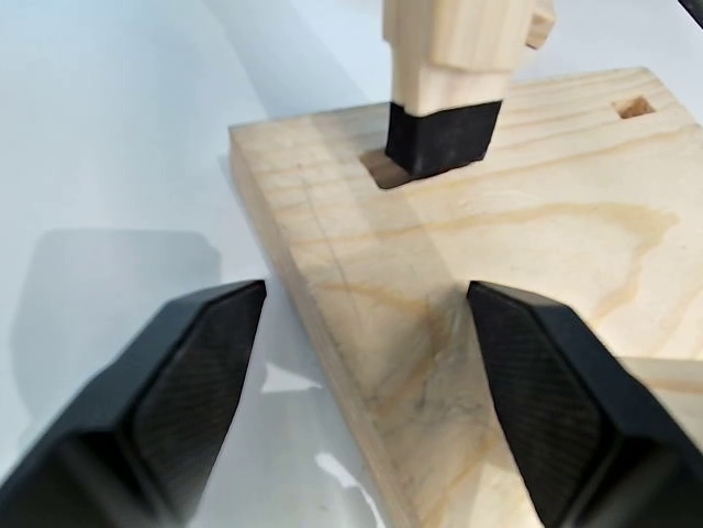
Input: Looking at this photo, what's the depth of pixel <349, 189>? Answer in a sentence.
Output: Pixel <349, 189> sits about 11.4 cm away.
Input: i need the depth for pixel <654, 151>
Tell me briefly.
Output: Estimated at 15.1 cm.
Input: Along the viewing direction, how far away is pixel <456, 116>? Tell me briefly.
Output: Roughly 10.8 cm.
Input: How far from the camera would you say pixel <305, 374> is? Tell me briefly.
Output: Around 11.6 cm.
